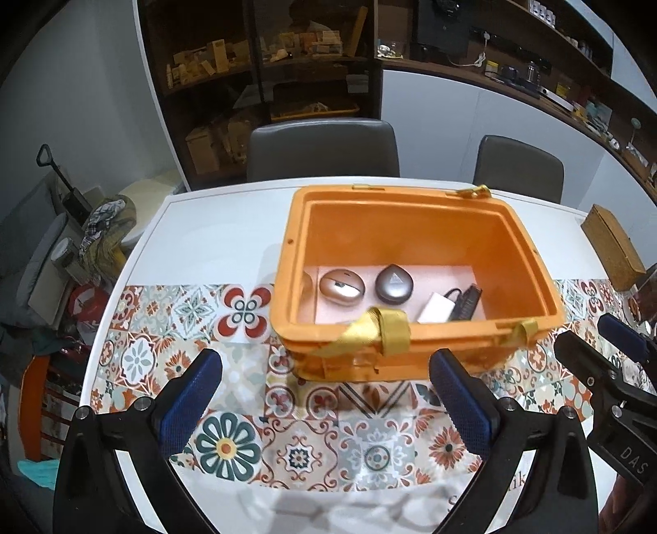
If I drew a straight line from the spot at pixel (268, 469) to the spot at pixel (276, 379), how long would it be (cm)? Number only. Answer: 12
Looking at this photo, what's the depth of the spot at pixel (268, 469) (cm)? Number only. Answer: 23
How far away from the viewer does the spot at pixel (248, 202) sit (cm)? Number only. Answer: 52
